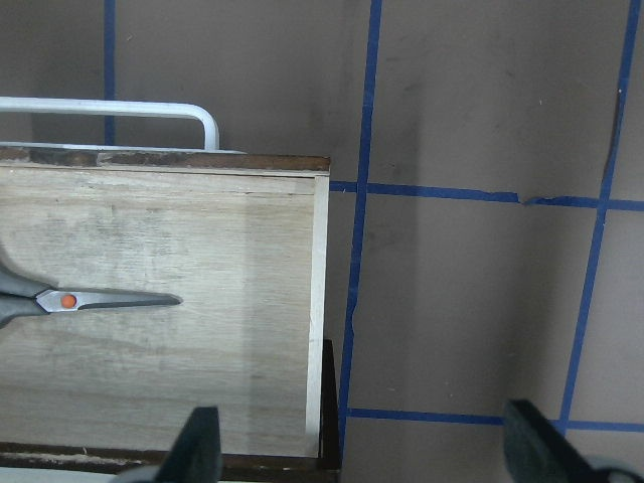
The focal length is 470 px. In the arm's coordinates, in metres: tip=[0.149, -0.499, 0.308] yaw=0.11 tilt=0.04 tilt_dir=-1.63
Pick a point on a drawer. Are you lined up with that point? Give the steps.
Drawer: at (317, 303)
Spot straight below the gripper: (338, 260)
Gap right in the picture ~ -0.017 m
Gap up in the picture ~ -0.001 m
Picture right, in the arm's axes = (cos(yaw), sin(yaw)) = (cos(0.11), sin(0.11)) = (0.994, 0.110)
Picture up, in the arm's axes = (-sin(yaw), cos(yaw)) = (-0.110, 0.994)
Move = gap right * picture right + gap up * picture up = -0.017 * (0.994, 0.110) + (-0.001) * (-0.110, 0.994) = (-0.017, -0.003) m
Goal = tip + move = (0.149, -0.499) + (-0.017, -0.003) = (0.132, -0.502) m
Distance to move = sqrt((-0.017)**2 + (-0.003)**2) = 0.017 m
Lined up (within 0.02 m)? 0.017 < 0.02, so yes
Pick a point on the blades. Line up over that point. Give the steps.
Blades: at (92, 298)
Spot straight below the gripper: (338, 260)
Gap right in the picture ~ -0.189 m
Gap up in the picture ~ -0.005 m
Picture right, in the arm's axes = (cos(yaw), sin(yaw)) = (cos(0.11), sin(0.11)) = (0.994, 0.110)
Picture up, in the arm's axes = (-sin(yaw), cos(yaw)) = (-0.110, 0.994)
Move = gap right * picture right + gap up * picture up = -0.189 * (0.994, 0.110) + (-0.005) * (-0.110, 0.994) = (-0.187, -0.026) m
Goal = tip + move = (0.149, -0.499) + (-0.187, -0.026) = (-0.038, -0.525) m
Distance to move = sqrt((-0.187)**2 + (-0.026)**2) = 0.189 m
Lined up before the move (within 0.02 m)? 0.189 >= 0.02, so no
